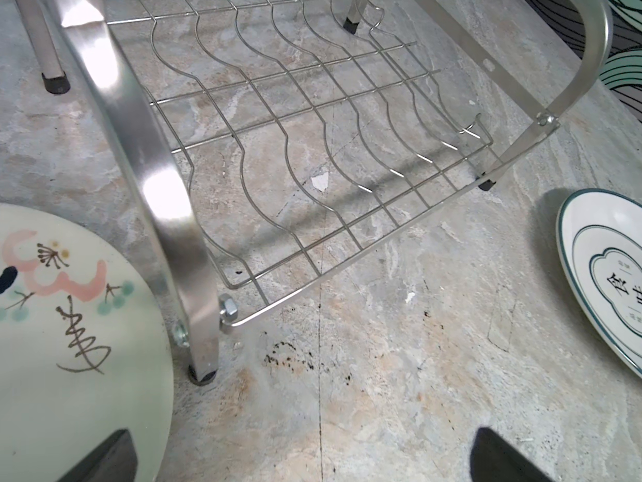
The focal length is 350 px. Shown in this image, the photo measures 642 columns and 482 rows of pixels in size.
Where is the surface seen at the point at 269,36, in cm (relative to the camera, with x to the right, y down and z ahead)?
(-5.4, -19.8, 36.0)

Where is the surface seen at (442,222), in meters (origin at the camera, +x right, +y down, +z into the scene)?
(0.107, -0.015, 0.316)

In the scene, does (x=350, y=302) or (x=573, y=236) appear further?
(x=573, y=236)

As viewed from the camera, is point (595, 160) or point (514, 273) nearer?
point (514, 273)

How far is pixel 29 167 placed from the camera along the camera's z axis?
217mm

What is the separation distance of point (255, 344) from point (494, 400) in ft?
0.56

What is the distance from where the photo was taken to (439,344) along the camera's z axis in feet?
0.84

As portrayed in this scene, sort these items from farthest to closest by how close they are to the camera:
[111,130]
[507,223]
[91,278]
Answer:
[507,223], [91,278], [111,130]

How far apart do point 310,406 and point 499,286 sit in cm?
19.1

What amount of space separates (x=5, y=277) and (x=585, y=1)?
1.293 feet

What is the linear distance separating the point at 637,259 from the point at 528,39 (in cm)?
36.1

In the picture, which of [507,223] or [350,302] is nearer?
[350,302]

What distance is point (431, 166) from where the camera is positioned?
347 mm

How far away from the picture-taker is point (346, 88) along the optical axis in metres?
0.36

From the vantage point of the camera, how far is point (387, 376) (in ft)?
0.76

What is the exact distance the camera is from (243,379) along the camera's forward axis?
0.663ft

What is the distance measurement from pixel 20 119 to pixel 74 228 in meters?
0.11

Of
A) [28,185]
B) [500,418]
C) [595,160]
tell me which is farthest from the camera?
[595,160]

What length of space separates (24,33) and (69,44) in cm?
27.2

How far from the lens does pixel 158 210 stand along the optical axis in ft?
0.28

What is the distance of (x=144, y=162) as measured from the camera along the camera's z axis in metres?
0.08

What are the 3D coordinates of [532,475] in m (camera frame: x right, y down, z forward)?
(0.045, 0.047, 0.076)

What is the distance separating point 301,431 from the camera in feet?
0.66
